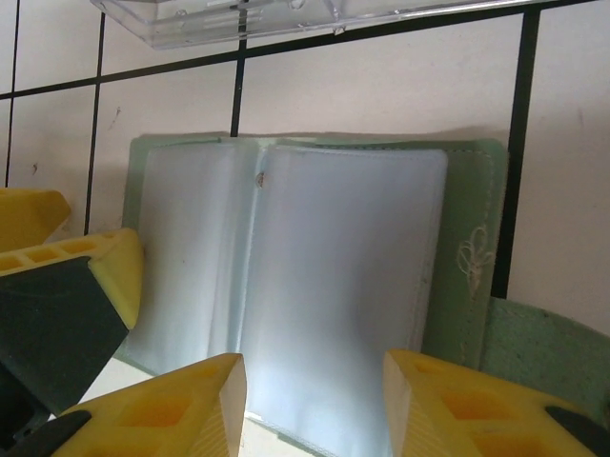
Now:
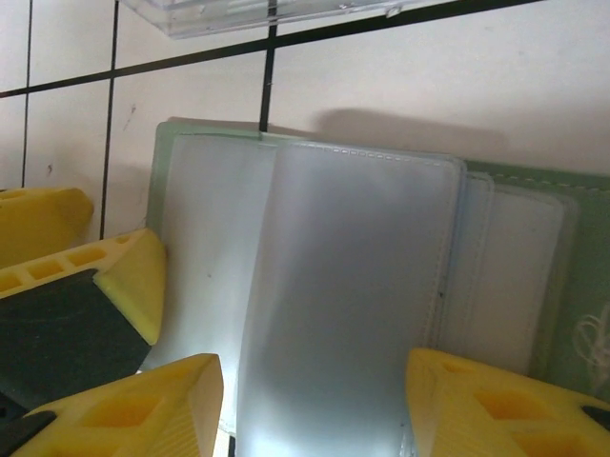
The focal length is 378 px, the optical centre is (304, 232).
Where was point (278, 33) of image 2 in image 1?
[248, 46]
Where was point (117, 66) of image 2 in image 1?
[103, 72]
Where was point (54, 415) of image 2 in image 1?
on the gripper
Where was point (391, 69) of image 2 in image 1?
[338, 76]
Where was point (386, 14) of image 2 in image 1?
[334, 32]
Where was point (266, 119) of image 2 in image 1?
[237, 119]
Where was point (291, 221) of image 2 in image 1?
[259, 203]
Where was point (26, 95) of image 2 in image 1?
[11, 100]
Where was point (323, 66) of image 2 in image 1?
[285, 74]
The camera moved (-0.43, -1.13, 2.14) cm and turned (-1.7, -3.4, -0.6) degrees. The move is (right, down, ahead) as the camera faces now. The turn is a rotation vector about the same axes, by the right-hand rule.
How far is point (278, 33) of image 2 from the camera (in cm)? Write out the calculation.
Same point in image 1: (248, 46)
Lens distortion: small
Without the rotation = (248, 46) rotated by (1.7, 3.4, 0.6) degrees = (272, 33)
Disparity in x = 272 - 278 = -6 px, too small to triangulate
Estimated depth: about 12.4 cm
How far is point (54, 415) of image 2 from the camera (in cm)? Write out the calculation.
Same point in image 1: it moves with the camera, so can't triangulate
Estimated depth: about 6.4 cm
